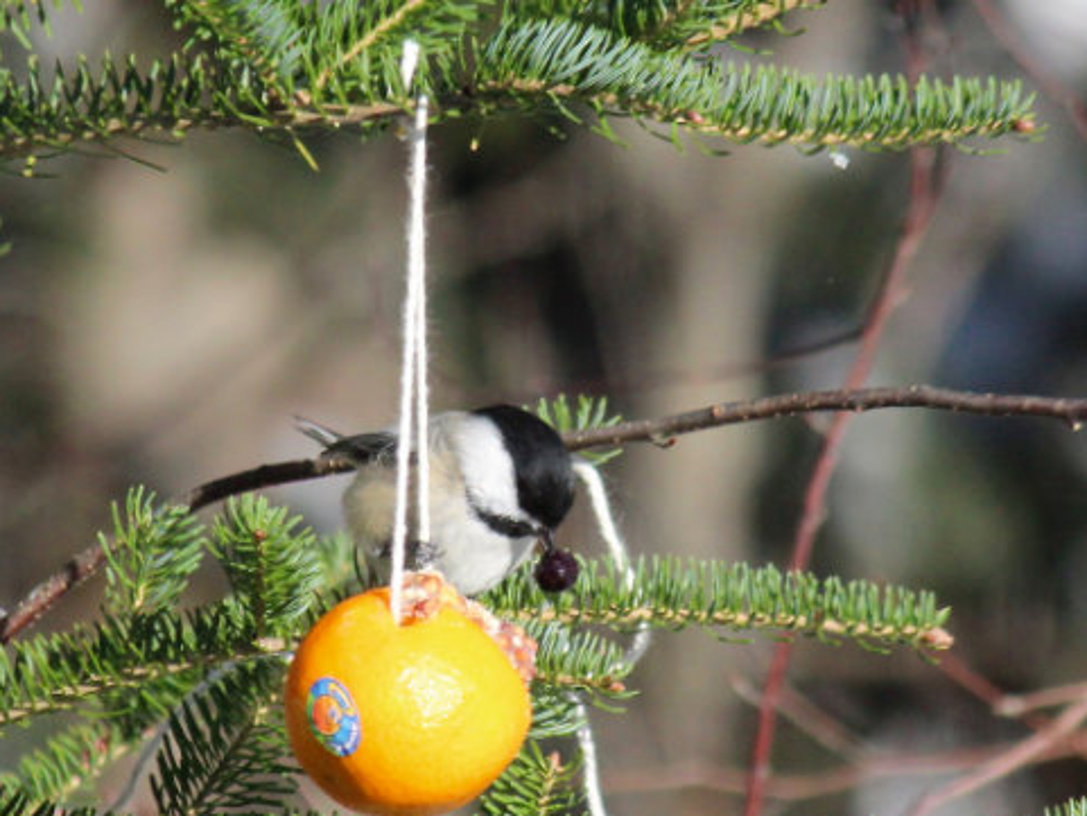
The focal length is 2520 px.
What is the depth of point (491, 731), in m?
0.701
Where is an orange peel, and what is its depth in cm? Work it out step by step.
Location: (407, 701)
Edge pixels: (290, 738), (532, 652)
Size in pixels = √((532 − 290)² + (738 − 652)²) = 257 px
Real size ≈ 7.2 cm
Depth = focal length × real size ÷ size in pixels = 2520 × 7.2 ÷ 257 = 70.6 cm
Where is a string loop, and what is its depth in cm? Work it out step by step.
Location: (414, 346)
Edge pixels: (401, 618), (419, 48)
Size in pixels = √((419 − 401)² + (618 − 48)²) = 570 px
Real size ≈ 16.6 cm
Depth = focal length × real size ÷ size in pixels = 2520 × 16.6 ÷ 570 = 73.4 cm
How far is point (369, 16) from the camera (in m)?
0.674
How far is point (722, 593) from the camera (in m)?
0.804
